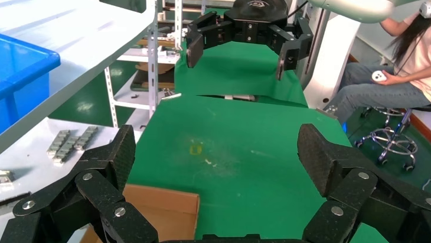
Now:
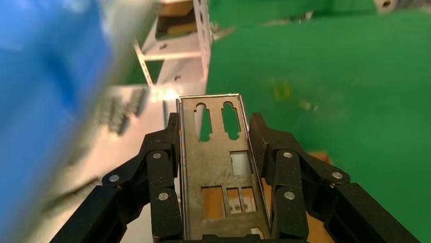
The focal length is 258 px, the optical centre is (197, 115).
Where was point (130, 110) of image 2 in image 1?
[79, 143]
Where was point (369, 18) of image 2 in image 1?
[278, 108]
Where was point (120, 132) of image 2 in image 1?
[64, 159]
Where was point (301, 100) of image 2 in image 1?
[206, 157]
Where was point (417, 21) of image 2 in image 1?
[308, 117]
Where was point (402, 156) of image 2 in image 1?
[259, 207]
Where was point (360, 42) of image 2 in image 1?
[264, 124]
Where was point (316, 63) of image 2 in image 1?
[227, 133]
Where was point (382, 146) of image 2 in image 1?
[248, 198]
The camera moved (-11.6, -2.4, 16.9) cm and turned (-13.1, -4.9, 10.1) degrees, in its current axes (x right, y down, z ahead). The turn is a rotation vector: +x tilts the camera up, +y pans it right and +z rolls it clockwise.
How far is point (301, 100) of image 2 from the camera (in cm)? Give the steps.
Same point in image 1: (206, 157)
Lens distortion: small
Corrected for the turn = (206, 157) rotated by (13.1, 4.9, -10.1) degrees = (230, 94)
Parallax in x = 230 - 301 = -71 px
Pixels from centre = 230 - 197 = 33 px
Depth = (focal length * move right - pixels from centre * move ahead) / parallax = (258 * (-11.6) - 33 * 16.9) / (-71) = (-2992.8 - 557.7) / (-71) = -3550.5 / (-71) = 50.0 cm
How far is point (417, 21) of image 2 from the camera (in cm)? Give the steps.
Same point in image 1: (308, 117)
Lens distortion: small
Corrected for the turn = (308, 117) rotated by (13.1, 4.9, -10.1) degrees = (333, 33)
Parallax in x = 333 - 417 = -84 px
Pixels from centre = 333 - 197 = 136 px
Depth = (focal length * move right - pixels from centre * move ahead) / parallax = (258 * (-11.6) - 136 * 16.9) / (-84) = (-2992.8 - 2298.4) / (-84) = -5291.2 / (-84) = 63.0 cm
